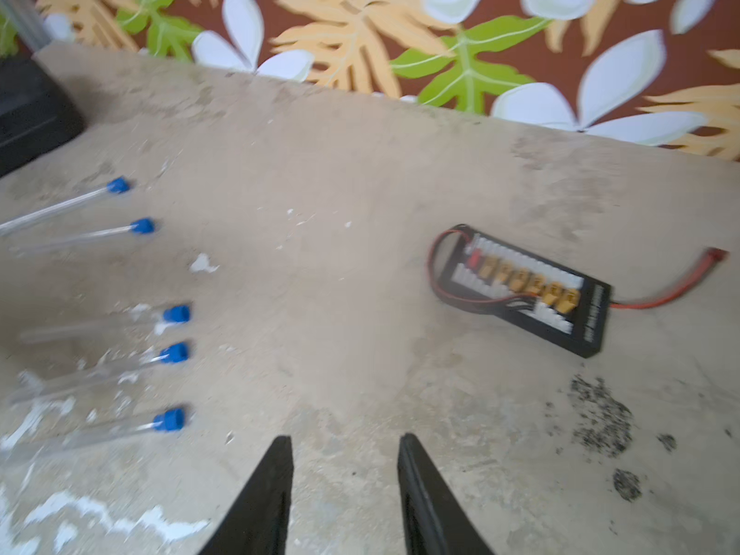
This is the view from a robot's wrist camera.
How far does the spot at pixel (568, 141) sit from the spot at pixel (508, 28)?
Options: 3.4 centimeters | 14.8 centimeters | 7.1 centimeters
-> 14.8 centimeters
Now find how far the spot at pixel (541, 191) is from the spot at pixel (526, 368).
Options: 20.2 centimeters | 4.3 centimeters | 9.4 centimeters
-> 20.2 centimeters
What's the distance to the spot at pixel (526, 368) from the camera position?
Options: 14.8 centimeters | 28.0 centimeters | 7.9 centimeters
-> 28.0 centimeters
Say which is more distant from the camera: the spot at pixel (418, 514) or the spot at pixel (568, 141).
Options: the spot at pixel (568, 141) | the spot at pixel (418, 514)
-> the spot at pixel (568, 141)
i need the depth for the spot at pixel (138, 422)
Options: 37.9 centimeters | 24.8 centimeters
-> 24.8 centimeters
